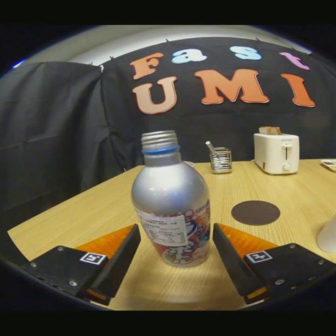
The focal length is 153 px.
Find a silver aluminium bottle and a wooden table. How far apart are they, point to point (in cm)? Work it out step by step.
Silver aluminium bottle: at (171, 196), depth ≈ 10.8 cm
Wooden table: at (111, 205), depth ≈ 39.0 cm
Difference across the image ≈ 18.1 cm
Depth difference = 39.0 - 10.8 = 28.2 cm
Straight-line distance = √(difference across the image² + depth difference²) = √(18.1² + 28.2²) = 33.5 cm
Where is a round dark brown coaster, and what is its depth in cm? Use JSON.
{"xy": [255, 212], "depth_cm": 25.0}
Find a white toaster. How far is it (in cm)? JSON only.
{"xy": [276, 152], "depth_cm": 38.6}
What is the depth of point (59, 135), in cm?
80.1
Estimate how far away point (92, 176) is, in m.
0.982
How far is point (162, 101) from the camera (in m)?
0.854
